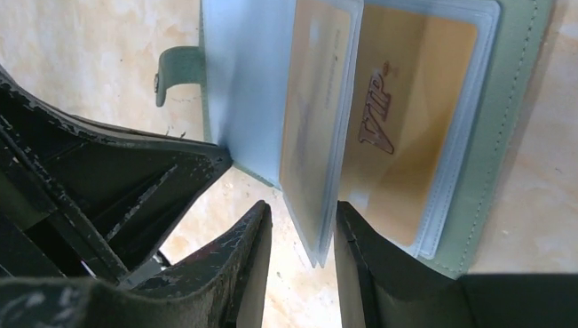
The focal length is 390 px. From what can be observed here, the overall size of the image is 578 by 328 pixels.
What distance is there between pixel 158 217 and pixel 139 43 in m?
0.129

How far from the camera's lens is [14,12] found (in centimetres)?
39.8

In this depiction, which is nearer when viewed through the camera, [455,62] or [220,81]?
[455,62]

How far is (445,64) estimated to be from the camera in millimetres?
130

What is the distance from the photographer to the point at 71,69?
0.342 meters

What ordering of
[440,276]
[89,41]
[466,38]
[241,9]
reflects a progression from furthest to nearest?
[89,41], [241,9], [466,38], [440,276]

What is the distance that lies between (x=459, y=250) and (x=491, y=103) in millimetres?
58

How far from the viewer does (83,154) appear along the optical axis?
0.154 meters

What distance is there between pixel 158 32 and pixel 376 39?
0.500 feet

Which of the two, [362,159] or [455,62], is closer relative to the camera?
[455,62]

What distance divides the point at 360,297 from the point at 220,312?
0.029 m

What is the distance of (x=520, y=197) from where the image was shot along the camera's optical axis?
0.125 meters

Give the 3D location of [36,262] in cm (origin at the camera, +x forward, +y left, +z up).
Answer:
(13.4, 8.4, -3.3)

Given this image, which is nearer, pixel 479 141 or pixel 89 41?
pixel 479 141

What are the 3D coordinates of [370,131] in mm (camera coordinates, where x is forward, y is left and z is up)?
(158, -34, 14)

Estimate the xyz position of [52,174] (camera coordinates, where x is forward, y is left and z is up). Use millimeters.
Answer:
(147, 87, -4)

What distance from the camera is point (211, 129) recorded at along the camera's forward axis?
0.752 feet

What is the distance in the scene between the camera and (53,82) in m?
0.378

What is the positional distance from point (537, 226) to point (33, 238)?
6.88 inches

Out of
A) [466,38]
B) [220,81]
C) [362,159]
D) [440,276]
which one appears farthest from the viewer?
[220,81]

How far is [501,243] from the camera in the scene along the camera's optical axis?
0.134 metres

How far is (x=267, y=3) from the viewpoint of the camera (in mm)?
173

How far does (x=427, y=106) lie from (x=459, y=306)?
0.113 m
